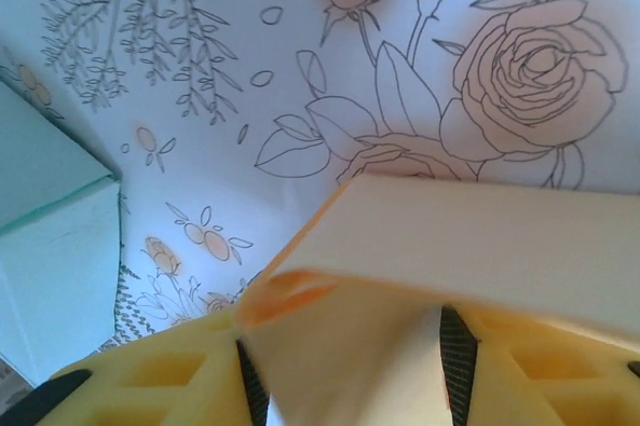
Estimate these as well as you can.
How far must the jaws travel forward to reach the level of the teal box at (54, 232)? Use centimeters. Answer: 4.6 cm
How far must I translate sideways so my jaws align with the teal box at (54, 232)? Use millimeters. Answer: 100 mm left
